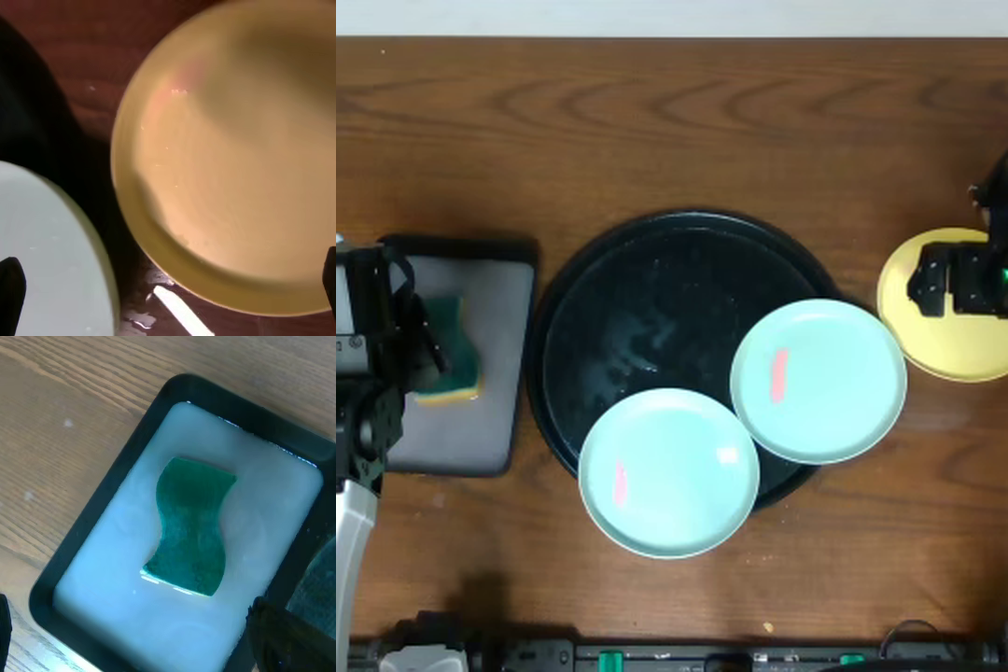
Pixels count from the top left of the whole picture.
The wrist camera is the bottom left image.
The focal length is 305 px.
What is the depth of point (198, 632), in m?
0.28
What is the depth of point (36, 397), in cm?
34.5
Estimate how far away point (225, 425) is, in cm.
31.1
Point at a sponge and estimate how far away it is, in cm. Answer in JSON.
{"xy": [190, 525], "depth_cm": 26.9}
